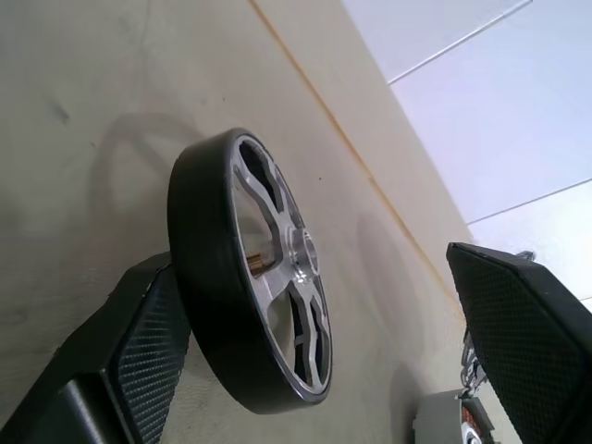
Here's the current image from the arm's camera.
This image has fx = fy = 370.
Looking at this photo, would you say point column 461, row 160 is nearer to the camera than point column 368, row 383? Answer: no
